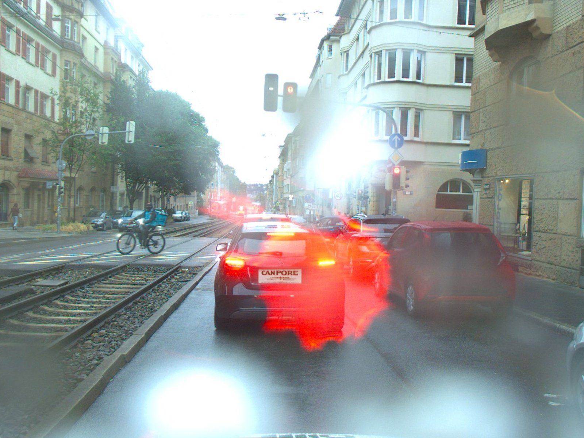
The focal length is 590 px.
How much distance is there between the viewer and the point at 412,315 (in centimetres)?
923

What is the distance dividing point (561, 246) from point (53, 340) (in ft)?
36.8

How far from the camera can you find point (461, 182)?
35.0m

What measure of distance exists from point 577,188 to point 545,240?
71.6 inches

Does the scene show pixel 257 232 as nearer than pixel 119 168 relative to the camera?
Yes

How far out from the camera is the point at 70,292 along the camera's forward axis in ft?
37.4

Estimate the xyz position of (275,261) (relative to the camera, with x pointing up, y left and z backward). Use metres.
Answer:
(-0.52, 0.21, -7.58)

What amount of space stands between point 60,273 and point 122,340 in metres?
8.88

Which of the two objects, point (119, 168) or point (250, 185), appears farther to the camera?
point (119, 168)

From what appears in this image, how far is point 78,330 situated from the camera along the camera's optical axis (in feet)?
26.8

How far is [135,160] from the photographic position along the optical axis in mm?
54230

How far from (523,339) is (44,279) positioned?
1072cm

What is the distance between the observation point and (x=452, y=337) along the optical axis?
8.90m

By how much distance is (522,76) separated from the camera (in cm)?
1692

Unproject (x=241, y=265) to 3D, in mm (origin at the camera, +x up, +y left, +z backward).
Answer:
(-568, 649, -7622)

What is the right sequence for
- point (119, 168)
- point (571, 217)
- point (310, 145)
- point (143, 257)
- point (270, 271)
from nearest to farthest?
point (270, 271) → point (571, 217) → point (143, 257) → point (119, 168) → point (310, 145)

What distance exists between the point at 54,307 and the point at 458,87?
2956 cm

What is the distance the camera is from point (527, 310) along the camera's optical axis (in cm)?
941

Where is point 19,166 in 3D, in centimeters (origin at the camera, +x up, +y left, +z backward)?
(335, 1819, -3881)

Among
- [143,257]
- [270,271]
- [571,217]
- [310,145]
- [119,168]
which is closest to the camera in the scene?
[270,271]

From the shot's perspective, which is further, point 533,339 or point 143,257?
point 143,257

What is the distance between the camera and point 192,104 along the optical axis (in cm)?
7886

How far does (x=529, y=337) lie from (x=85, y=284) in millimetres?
8932
